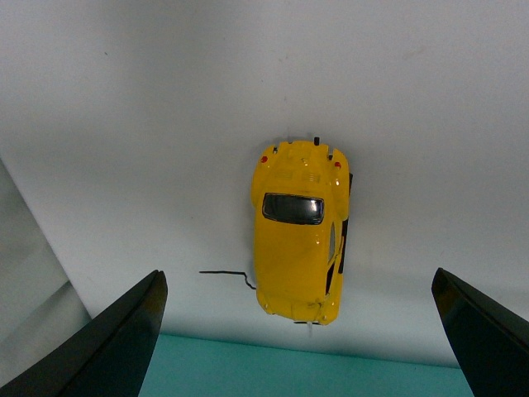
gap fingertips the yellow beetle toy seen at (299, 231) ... 4 centimetres
